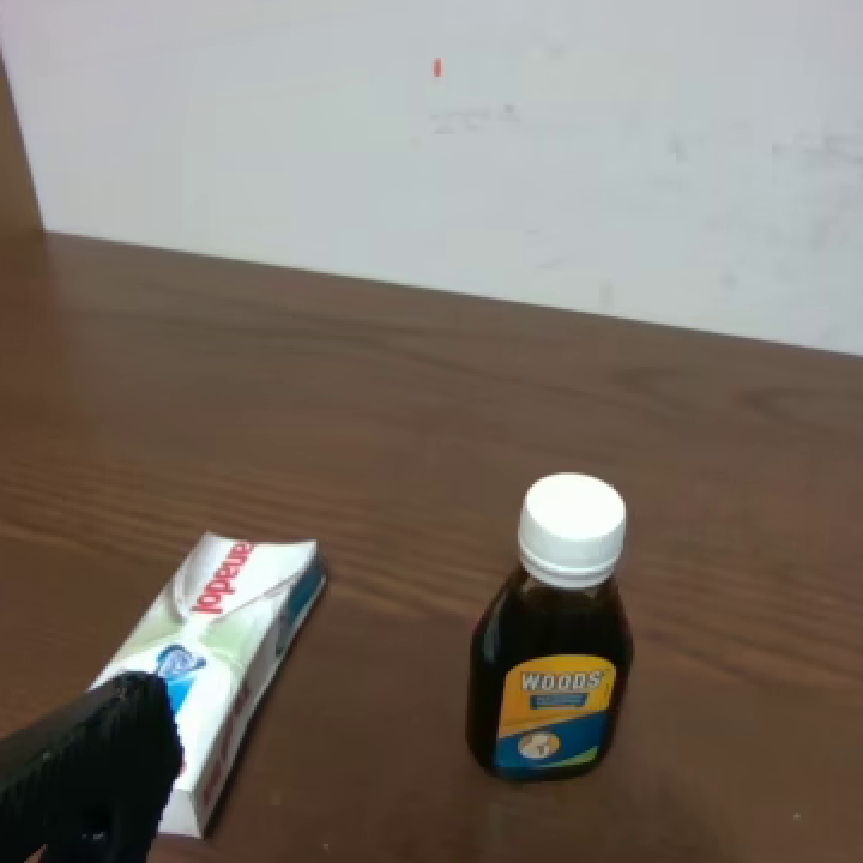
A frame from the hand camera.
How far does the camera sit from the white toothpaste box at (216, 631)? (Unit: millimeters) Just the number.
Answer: 273
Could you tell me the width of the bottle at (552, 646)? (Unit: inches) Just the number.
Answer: 1.8
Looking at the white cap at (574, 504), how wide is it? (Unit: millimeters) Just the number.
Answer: 28
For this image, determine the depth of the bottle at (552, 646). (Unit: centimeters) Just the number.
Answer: 23.1
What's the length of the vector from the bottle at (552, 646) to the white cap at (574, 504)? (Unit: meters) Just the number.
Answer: 0.045
